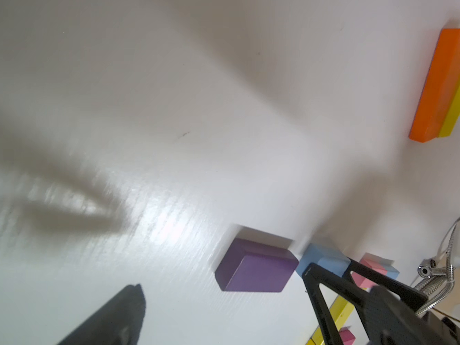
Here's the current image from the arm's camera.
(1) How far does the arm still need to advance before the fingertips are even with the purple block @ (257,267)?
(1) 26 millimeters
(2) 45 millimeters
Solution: (2) 45 millimeters
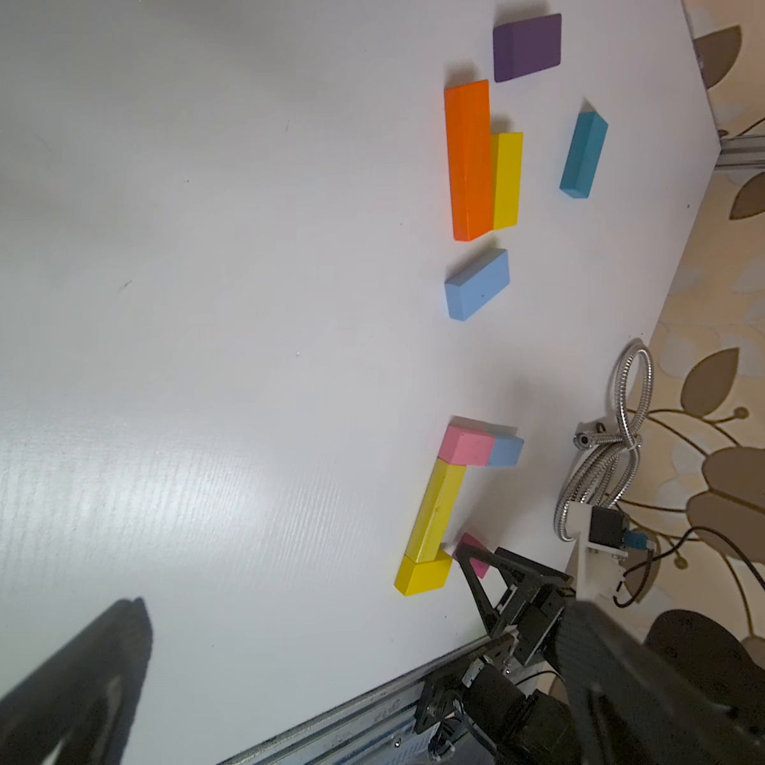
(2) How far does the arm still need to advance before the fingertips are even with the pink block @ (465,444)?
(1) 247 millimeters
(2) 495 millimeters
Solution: (1) 247 millimeters
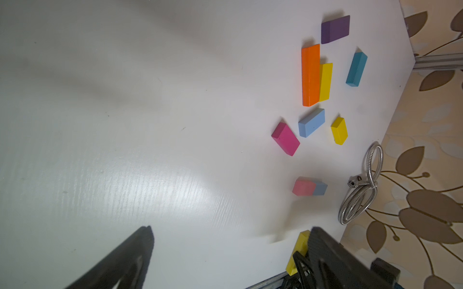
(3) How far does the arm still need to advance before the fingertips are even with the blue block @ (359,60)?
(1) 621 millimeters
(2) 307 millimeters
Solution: (2) 307 millimeters
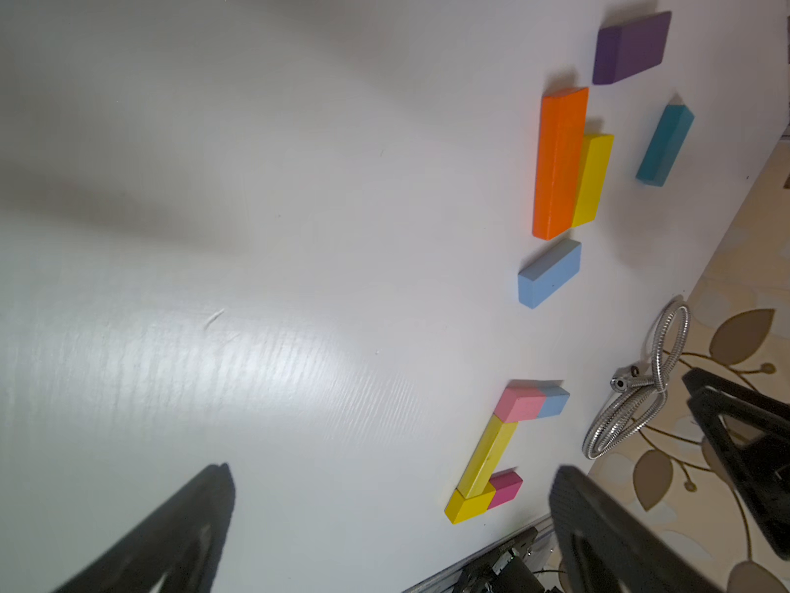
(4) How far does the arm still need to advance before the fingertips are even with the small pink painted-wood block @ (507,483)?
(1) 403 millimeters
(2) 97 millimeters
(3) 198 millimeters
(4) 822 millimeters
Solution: (3) 198 millimeters
